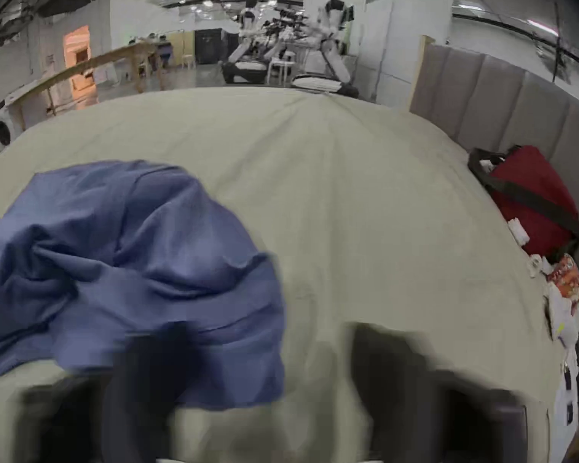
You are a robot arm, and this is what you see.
### If you stretched a string from the spot at pixel column 384, row 224 straight to the spot at pixel column 343, row 208, how long would it be, in centimeters? Round it. Tell me briefly.
Approximately 5 cm.

### Give the depth of the spot at pixel column 343, row 208 relative to the camera. (Unit: centimeters) Round it. Answer in a sentence.
I'd estimate 22 cm.

### Is distance camera to the spot at pixel column 137, row 137 smaller than 20 cm?
No

### From this vantage point, how far off is the spot at pixel column 321, row 83, in centimeters? Round it. Answer in a sentence.
The spot at pixel column 321, row 83 sits about 180 cm away.

### How far is the spot at pixel column 244, row 153 from where the picture was taken, in centimeters? Round it. Answer in a sentence.
That's 28 cm.

### what depth is the spot at pixel column 293, row 145 at
(Unit: centimeters) Round it. Tell me briefly.
Estimated at 31 cm.

### Guess how far the spot at pixel column 384, row 224 is from the lens. (Unit: centimeters) Round it. Tell me briefly.
21 cm, roughly.

